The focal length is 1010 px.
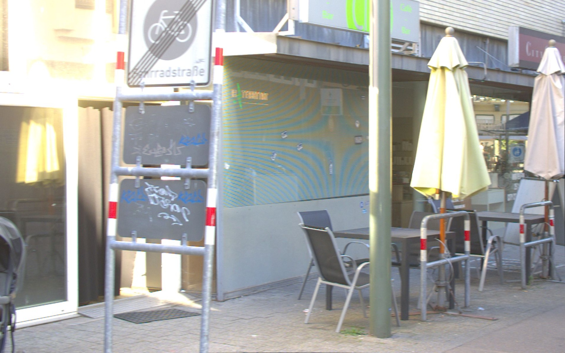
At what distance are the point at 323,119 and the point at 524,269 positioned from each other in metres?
3.52

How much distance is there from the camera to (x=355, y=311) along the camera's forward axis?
976 cm

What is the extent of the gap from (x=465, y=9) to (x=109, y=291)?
24.4ft

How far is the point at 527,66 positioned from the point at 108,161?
24.2ft

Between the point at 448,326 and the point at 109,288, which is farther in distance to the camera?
the point at 109,288

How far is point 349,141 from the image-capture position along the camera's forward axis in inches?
482

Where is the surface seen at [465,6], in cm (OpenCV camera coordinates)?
(269, -241, 1468)

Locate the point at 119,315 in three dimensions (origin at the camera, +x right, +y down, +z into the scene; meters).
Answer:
(-1.48, 1.29, 9.21)

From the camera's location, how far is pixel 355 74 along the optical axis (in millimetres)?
12424

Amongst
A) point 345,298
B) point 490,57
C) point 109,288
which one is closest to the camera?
point 109,288

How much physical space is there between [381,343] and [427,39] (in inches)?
262

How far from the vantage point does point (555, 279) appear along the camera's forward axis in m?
11.8

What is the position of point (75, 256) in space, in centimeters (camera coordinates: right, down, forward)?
(-182, 74, 896)

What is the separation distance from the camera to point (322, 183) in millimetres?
11725

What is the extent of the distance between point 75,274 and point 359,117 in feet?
15.5

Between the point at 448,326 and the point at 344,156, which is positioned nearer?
the point at 448,326

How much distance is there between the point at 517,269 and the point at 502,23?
4.64 m

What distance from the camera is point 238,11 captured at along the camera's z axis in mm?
10323

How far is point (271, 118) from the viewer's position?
423 inches

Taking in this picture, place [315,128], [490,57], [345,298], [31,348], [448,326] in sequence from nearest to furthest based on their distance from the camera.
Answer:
[31,348] < [448,326] < [345,298] < [315,128] < [490,57]

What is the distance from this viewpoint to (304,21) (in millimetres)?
10038

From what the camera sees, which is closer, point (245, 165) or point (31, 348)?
point (31, 348)

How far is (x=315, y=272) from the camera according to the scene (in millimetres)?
10122
